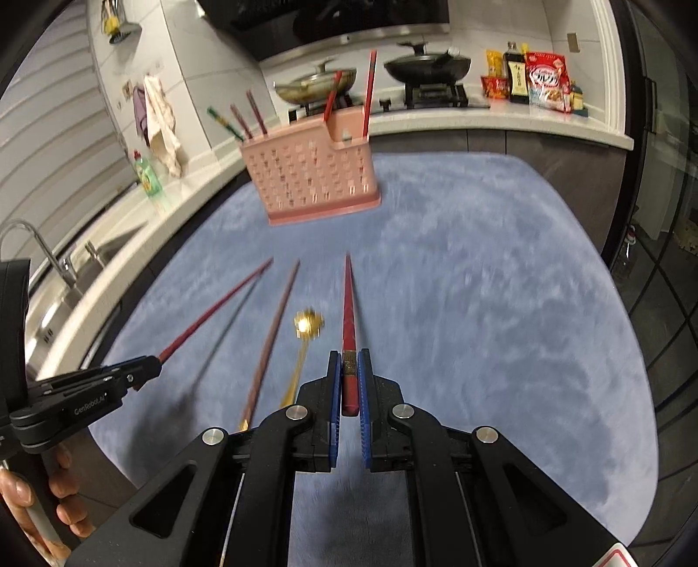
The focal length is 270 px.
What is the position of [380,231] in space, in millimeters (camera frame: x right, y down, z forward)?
(37, -79, 340)

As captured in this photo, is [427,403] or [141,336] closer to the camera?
[427,403]

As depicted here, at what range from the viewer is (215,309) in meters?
0.289

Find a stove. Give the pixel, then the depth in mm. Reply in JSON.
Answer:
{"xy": [436, 96], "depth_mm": 745}

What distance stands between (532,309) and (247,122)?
47.43 inches

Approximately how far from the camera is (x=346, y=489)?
0.148 metres

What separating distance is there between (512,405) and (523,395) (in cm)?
1.3

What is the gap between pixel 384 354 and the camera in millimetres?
218

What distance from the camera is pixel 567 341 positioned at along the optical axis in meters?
0.177

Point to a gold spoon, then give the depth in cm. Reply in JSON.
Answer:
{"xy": [306, 345], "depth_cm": 24.1}

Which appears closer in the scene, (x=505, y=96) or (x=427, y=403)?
(x=427, y=403)

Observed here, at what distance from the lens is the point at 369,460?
6.1 centimetres

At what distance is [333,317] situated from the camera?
25.7cm

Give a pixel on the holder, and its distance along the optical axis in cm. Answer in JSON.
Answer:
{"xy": [312, 179], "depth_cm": 36.0}

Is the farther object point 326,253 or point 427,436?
point 326,253

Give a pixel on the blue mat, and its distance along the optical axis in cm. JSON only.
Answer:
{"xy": [502, 305], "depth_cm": 22.1}

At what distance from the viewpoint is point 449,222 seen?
12.75 inches

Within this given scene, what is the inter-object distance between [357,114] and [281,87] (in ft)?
1.539

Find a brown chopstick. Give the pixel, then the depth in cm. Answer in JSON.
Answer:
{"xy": [273, 336], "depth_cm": 25.5}

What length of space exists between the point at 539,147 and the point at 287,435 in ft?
2.956

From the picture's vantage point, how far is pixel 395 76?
0.720 metres

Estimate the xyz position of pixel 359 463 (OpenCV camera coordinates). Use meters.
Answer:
(0.006, 0.118, 0.160)
